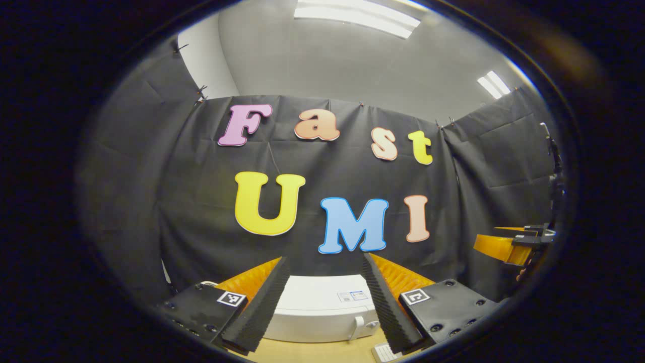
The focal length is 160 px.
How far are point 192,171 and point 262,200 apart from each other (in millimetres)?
455

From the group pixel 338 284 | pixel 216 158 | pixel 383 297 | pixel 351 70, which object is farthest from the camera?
pixel 351 70

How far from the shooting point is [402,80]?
1.529 meters

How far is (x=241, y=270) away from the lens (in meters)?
0.590

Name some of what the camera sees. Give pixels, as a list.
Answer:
- white handle (359, 320)
- white microwave (314, 312)
- wooden table (312, 350)

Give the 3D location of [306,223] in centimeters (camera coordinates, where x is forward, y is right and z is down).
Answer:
(73.5, -8.2, 20.1)

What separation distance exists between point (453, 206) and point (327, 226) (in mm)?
852

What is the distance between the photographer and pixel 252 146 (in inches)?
31.16

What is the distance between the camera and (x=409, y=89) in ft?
5.416

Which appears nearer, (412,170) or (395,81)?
(412,170)

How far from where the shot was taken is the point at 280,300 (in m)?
0.358

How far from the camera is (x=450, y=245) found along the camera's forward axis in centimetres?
72.7

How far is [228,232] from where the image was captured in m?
0.631

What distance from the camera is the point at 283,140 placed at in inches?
32.94

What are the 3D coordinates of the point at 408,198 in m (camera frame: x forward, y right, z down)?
(0.847, 0.499, 0.086)

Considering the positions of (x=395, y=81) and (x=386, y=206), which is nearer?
(x=386, y=206)

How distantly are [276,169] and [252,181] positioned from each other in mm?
137

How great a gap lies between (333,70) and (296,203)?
2.002 m
